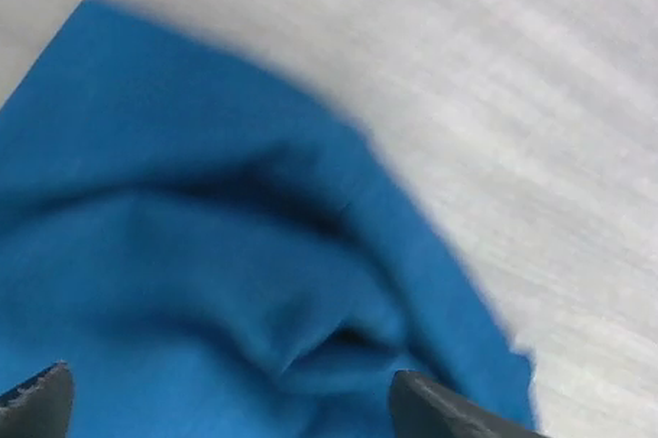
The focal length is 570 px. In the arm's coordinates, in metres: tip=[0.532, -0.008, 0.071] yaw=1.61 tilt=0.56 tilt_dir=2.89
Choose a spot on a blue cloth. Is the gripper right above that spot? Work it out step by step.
Blue cloth: at (171, 226)
Spot straight below the gripper: (214, 318)
Gap right in the image ≈ -0.013 m
Gap up in the image ≈ 0.031 m
Image right, in the arm's axes = (cos(yaw), sin(yaw)) = (cos(1.61), sin(1.61)) = (-0.039, 0.999)
Image up, in the arm's axes = (-sin(yaw), cos(yaw)) = (-0.999, -0.039)
Move = gap right · image right + gap up · image up = -0.013 · (-0.039, 0.999) + 0.031 · (-0.999, -0.039) = (-0.030, -0.014) m
Target = tip + move = (0.532, -0.008) + (-0.030, -0.014) = (0.502, -0.022) m
Length of the move = √((-0.030)² + (-0.014)²) = 0.033 m
Lined up (within 0.02 m)? 0.033 ≥ 0.02, so no
